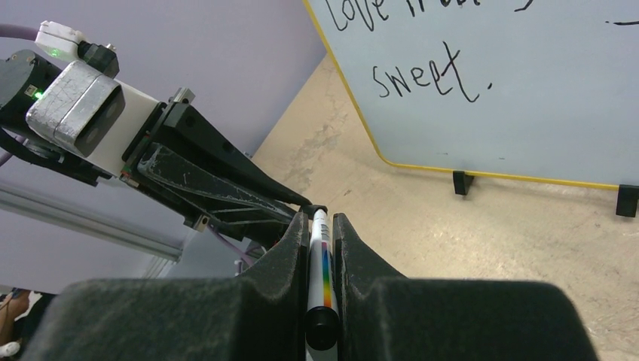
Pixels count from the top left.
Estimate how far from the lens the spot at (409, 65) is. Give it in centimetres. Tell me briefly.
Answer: From the viewpoint of this photo, the spot at (409, 65) is 33.5 cm away.
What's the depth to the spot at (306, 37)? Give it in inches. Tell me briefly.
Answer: The spot at (306, 37) has a depth from the camera of 30.2 in.
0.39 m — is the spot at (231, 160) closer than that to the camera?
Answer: yes
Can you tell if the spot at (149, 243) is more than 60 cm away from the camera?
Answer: yes
